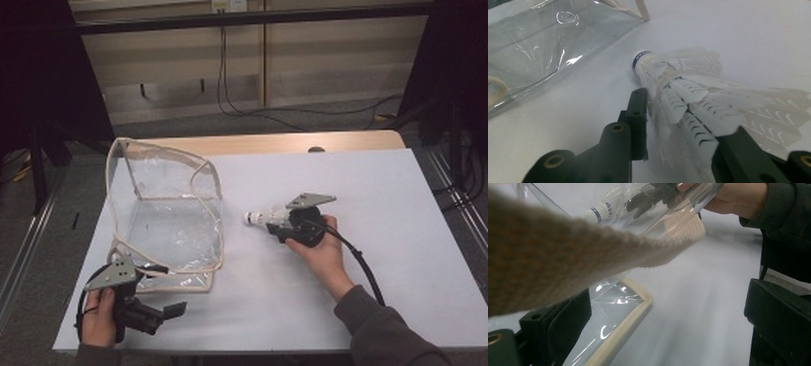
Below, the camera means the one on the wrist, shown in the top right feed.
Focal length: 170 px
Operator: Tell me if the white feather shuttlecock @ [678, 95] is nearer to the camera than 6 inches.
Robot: Yes.
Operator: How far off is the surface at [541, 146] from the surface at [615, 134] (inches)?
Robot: That's roughly 4.0 inches.
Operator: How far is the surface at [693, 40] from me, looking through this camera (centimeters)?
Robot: 19.1 centimeters or so.
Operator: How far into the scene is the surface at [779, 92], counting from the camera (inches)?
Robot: 4.9 inches, roughly.
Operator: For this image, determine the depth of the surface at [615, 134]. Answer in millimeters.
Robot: Maybe 64 millimeters.
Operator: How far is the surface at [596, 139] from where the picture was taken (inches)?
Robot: Somewhere near 5.1 inches.
